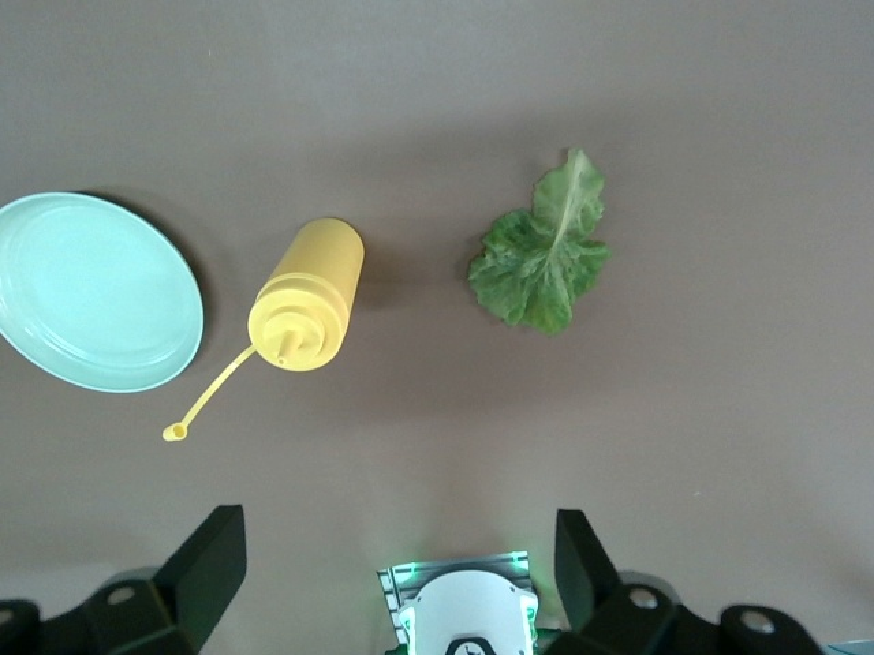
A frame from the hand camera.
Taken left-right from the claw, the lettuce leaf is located 4 inches right.
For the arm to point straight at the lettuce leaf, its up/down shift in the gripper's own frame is 4 inches up.
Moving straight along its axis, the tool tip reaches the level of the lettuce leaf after 13 inches.
